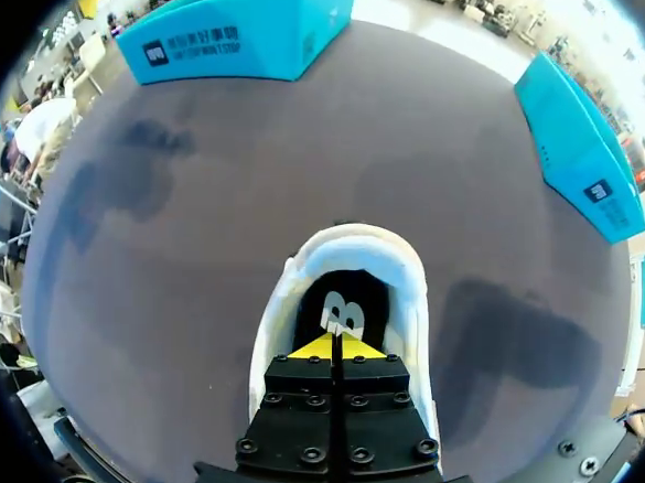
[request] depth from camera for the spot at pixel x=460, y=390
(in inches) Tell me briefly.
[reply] Estimated at 6.4 inches.
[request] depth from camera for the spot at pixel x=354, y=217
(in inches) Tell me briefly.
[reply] Estimated at 8.1 inches.
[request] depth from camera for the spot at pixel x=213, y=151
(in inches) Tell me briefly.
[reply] Estimated at 8.9 inches.
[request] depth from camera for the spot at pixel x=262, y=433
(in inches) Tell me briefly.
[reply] Estimated at 1.9 inches.
